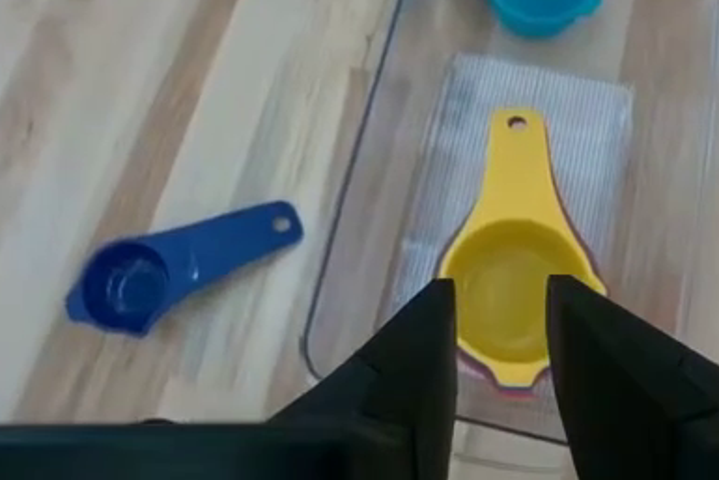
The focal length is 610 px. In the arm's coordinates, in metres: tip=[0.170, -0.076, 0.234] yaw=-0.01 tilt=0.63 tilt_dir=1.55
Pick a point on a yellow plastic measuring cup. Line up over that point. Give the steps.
Yellow plastic measuring cup: pixel (516, 245)
Spot straight below the gripper: (459, 352)
Gap right in the image: about 0.028 m
Gap up in the image: about 0.053 m
Image right, in the arm's axes = (cos(yaw), sin(yaw)) = (cos(-0.01), sin(-0.01)) = (1.000, -0.010)
Image up, in the arm's axes = (-sin(yaw), cos(yaw)) = (0.010, 1.000)
Move = gap right * image right + gap up * image up = 0.028 * (1.000, -0.010) + 0.053 * (0.010, 1.000) = (0.029, 0.053) m
Target = tip + move = (0.170, -0.076) + (0.029, 0.053) = (0.199, -0.023) m
Length of the move = sqrt(0.029^2 + 0.053^2) = 0.060 m
Already lined up (within 0.02 m)? 0.060 >= 0.02, so no
